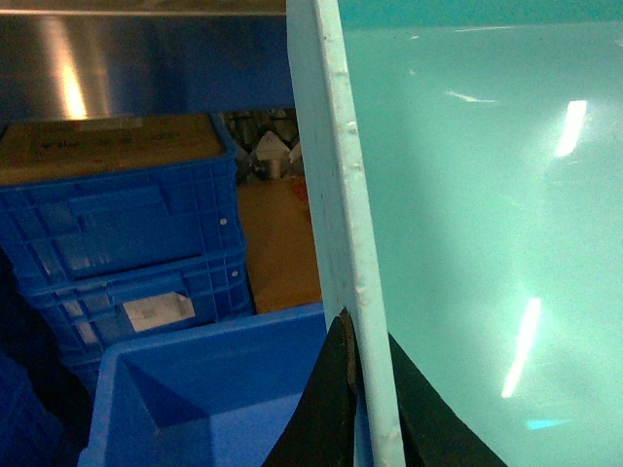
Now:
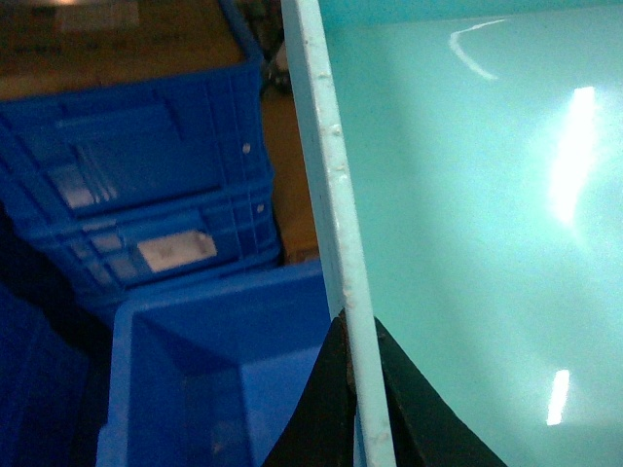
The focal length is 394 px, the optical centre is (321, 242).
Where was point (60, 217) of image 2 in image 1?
[60, 278]
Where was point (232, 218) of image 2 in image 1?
[209, 281]
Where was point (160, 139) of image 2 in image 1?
[151, 213]
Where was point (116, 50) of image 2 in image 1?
[122, 144]
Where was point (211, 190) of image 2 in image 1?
[192, 256]
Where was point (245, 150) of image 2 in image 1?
[222, 223]
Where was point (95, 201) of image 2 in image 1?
[92, 265]
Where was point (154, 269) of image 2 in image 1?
[136, 329]
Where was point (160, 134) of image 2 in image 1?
[152, 209]
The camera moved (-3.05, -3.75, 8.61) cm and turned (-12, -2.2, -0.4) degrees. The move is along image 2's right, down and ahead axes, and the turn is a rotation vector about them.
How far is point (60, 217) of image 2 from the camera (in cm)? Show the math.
In image 1: (60, 278)
Lens distortion: small
Without the rotation = (60, 278) rotated by (12, 2.2, 0.4) degrees = (80, 194)
Shift in y = 194 - 217 = -23 px
Pixels from centre = 194 - 242 = -48 px
Depth = (focal length * move down - pixels from centre * move ahead) / shift = (394 * (-3.75) - (-48) * 8.61) / (-23) = (-1477.5 - (-413.28)) / (-23) = -1064.22 / (-23) = 46.3 cm
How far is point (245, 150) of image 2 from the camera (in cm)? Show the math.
In image 1: (222, 223)
Lens distortion: small
Without the rotation = (222, 223) rotated by (12, 2.2, 0.4) degrees = (235, 138)
Shift in y = 138 - 150 = -12 px
Pixels from centre = 138 - 242 = -104 px
Depth = (focal length * move down - pixels from centre * move ahead) / shift = (394 * (-3.75) - (-104) * 8.61) / (-12) = (-1477.5 - (-895.44)) / (-12) = -582.06 / (-12) = 48.5 cm
